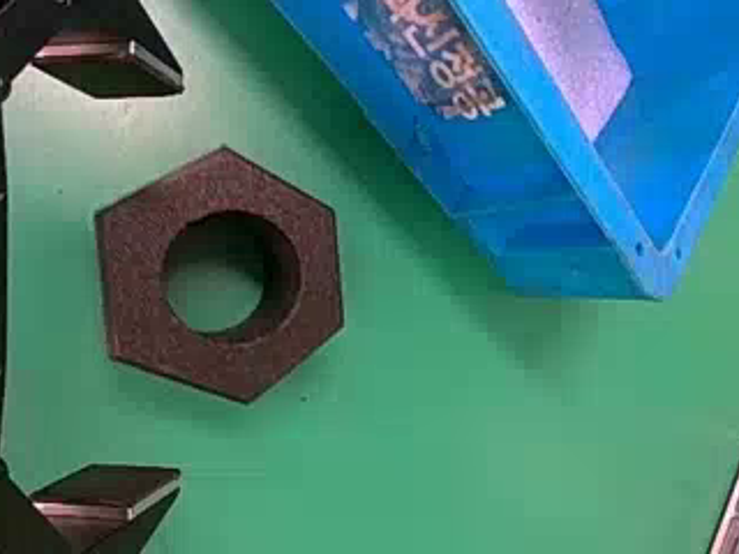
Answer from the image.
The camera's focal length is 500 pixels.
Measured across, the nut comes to 8.4 cm.
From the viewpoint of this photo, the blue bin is 27.2 cm away.
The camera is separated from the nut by 16.6 cm.
